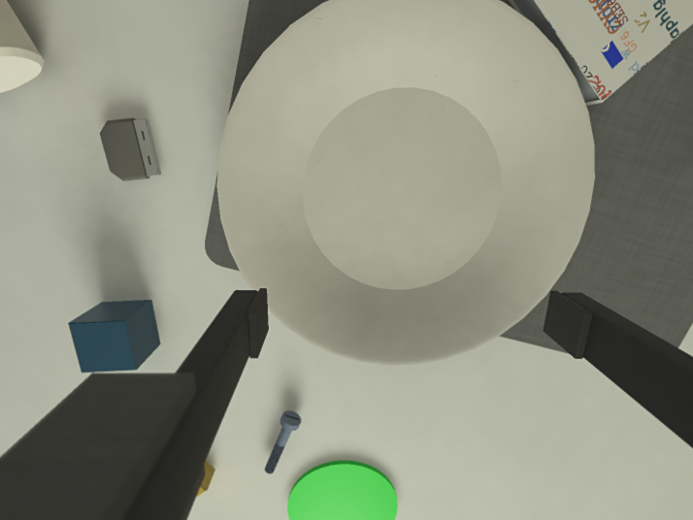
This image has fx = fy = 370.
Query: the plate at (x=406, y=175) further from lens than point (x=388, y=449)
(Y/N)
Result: N
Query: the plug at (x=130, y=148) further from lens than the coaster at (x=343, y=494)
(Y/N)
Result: N
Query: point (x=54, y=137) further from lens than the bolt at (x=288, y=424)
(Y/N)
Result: N
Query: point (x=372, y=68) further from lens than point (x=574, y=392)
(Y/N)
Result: N
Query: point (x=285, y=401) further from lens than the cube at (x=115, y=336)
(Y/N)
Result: Y
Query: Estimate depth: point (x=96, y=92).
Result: Roughly 21.6 cm.
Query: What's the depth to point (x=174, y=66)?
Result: About 21.4 cm from the camera.
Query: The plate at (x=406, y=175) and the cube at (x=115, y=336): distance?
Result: I'd say 20.3 cm.
